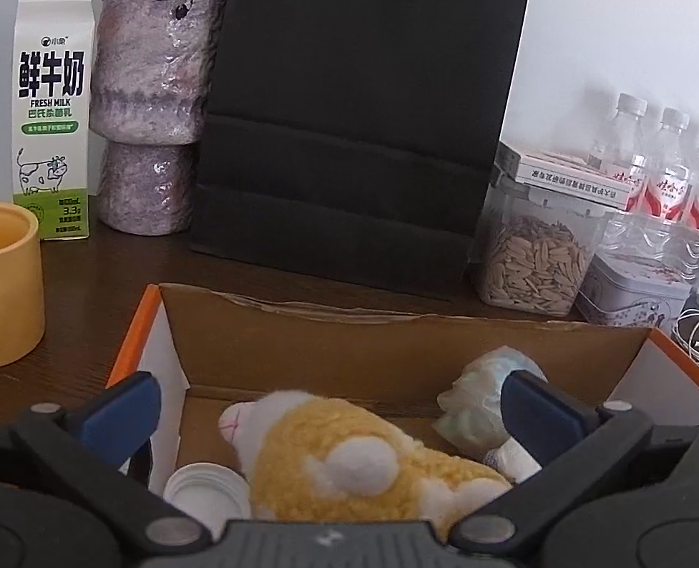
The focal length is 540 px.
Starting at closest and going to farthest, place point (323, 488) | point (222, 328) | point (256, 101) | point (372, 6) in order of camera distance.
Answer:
point (323, 488) → point (222, 328) → point (372, 6) → point (256, 101)

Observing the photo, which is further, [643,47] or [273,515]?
[643,47]

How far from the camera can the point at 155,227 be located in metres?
0.488

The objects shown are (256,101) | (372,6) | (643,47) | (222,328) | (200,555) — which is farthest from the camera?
(643,47)

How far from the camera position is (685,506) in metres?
0.059

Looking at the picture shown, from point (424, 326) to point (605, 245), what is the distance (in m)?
0.332

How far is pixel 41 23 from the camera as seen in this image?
35.0 cm

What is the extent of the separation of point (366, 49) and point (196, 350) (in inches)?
11.09

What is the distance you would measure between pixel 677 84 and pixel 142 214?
0.599 m

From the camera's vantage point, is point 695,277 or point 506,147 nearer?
point 506,147

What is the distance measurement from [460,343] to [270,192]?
23.6cm

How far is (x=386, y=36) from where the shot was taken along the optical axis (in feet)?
1.338

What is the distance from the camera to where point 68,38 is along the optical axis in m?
0.365

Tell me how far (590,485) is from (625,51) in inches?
22.58

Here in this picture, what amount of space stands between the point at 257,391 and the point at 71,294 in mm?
178

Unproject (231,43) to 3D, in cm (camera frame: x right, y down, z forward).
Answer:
(-10.0, -20.3, 41.4)

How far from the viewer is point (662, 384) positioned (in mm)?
311

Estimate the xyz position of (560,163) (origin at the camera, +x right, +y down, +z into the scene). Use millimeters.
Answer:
(172, -95, 403)

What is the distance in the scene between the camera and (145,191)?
471 millimetres

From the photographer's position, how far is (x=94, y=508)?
0.064 m

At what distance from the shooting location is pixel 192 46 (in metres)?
0.418

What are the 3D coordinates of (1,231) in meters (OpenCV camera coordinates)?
(-0.230, -0.031, 0.298)
